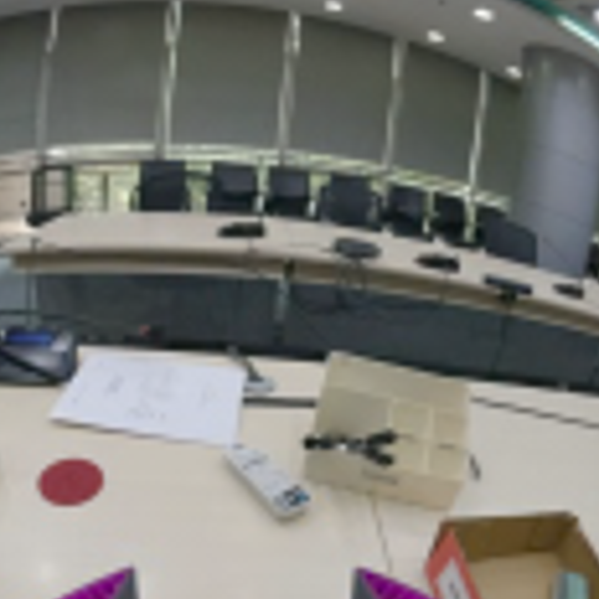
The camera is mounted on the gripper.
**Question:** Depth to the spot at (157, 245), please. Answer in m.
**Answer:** Around 1.82 meters.

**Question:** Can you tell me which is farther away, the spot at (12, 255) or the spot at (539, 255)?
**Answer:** The spot at (539, 255).

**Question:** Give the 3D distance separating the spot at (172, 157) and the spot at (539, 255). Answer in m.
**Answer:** Around 4.08 meters.

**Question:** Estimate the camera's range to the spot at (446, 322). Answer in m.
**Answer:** Around 2.11 meters.

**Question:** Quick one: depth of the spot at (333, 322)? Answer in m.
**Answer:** Around 2.14 meters.

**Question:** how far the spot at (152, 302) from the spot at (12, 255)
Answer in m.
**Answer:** Around 0.75 meters.

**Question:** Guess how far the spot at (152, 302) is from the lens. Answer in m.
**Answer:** Around 2.19 meters.

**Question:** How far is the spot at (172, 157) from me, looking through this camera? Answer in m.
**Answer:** Around 5.03 meters.

